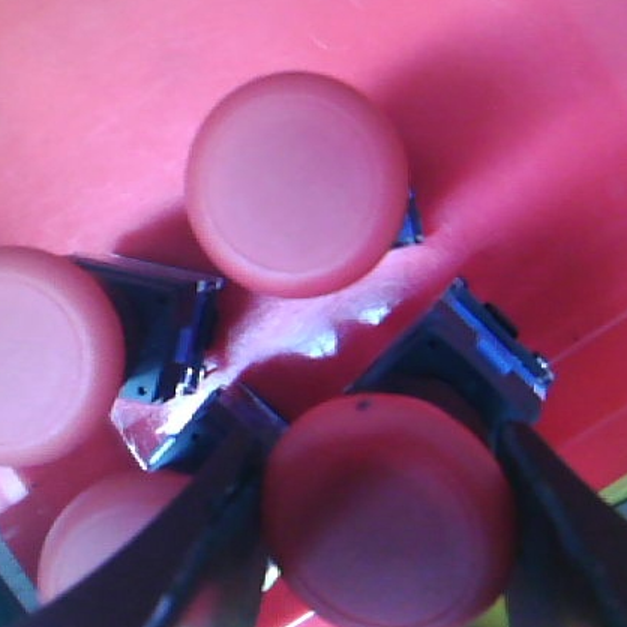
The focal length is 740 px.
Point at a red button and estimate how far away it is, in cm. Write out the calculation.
Position in the image: (387, 503)
Edges: (264, 518), (513, 518)
Apparent size = 513 - 264 = 249 px
True size ~ 3.3 cm
Depth = focal length * true size / apparent size = 740 * 3.3 / 249 = 9.8 cm
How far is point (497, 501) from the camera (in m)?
0.097
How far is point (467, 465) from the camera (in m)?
0.097
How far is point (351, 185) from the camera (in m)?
0.123
